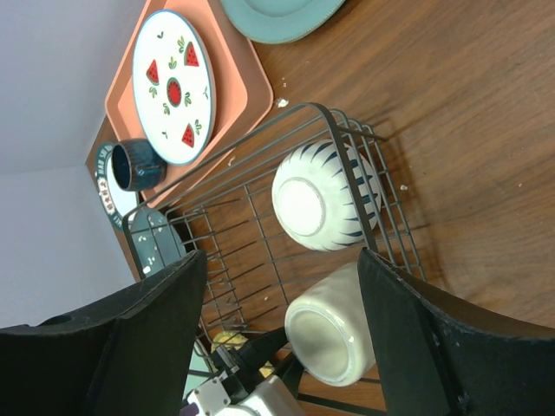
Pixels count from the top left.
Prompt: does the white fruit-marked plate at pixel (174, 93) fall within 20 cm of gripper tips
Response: No.

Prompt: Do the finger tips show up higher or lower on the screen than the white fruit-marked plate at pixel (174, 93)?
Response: In the photo, the finger tips appear lower than the white fruit-marked plate at pixel (174, 93).

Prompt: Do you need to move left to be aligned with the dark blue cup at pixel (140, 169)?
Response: Yes.

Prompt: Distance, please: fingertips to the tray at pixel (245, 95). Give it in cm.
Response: 27.8 cm, roughly.

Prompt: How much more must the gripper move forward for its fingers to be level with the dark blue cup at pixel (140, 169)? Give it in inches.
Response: 11.9 in ahead.

